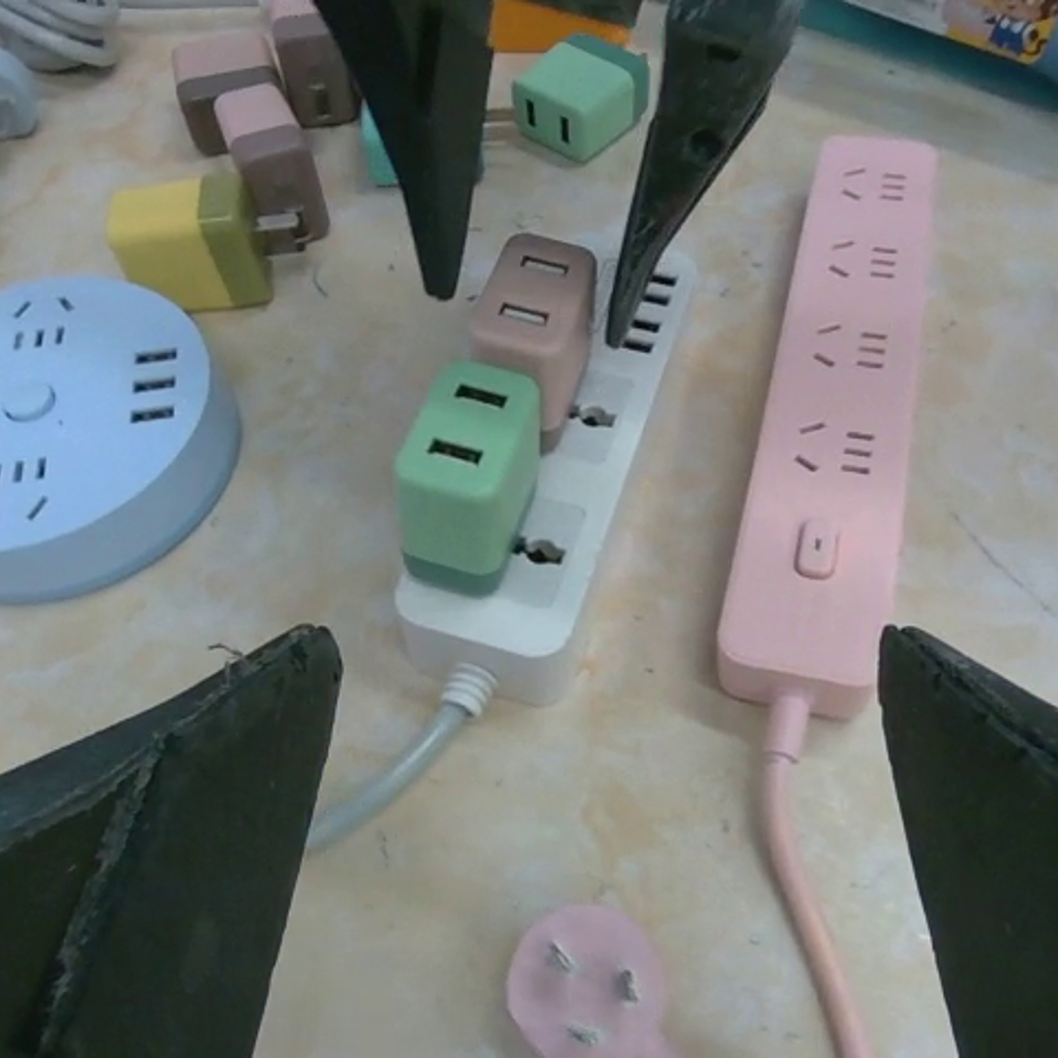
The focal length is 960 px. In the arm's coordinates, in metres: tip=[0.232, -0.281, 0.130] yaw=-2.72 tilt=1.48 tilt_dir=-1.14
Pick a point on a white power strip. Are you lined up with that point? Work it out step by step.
White power strip: pixel (508, 629)
Spot straight below the gripper: (620, 863)
Offset right in the image ~ -0.027 m
Offset up in the image ~ 0.049 m
Image right, in the arm's axes = (cos(yaw), sin(yaw)) = (cos(-2.72), sin(-2.72)) = (-0.912, -0.409)
Image up, in the arm's axes = (-sin(yaw), cos(yaw)) = (0.409, -0.912)
Move = offset right * image right + offset up * image up = -0.027 * (-0.912, -0.409) + 0.049 * (0.409, -0.912) = (0.045, -0.034) m
Goal = tip + move = (0.232, -0.281) + (0.045, -0.034) = (0.277, -0.315) m
Length of the move = sqrt(0.045**2 + (-0.034)**2) = 0.056 m
Lined up (within 0.02 m)? 0.056 >= 0.02, so no
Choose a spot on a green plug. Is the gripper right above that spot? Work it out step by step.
Green plug: pixel (468, 450)
Spot straight below the gripper: (620, 863)
Offset right in the image ~ -0.033 m
Offset up in the image ~ 0.072 m
Image right, in the arm's axes = (cos(yaw), sin(yaw)) = (cos(-2.72), sin(-2.72)) = (-0.912, -0.409)
Image up, in the arm's axes = (-sin(yaw), cos(yaw)) = (0.409, -0.912)
Move = offset right * image right + offset up * image up = -0.033 * (-0.912, -0.409) + 0.072 * (0.409, -0.912) = (0.060, -0.052) m
Goal = tip + move = (0.232, -0.281) + (0.060, -0.052) = (0.292, -0.333) m
Length of the move = sqrt(0.060**2 + (-0.052)**2) = 0.079 m
Lined up (within 0.02 m)? 0.079 >= 0.02, so no
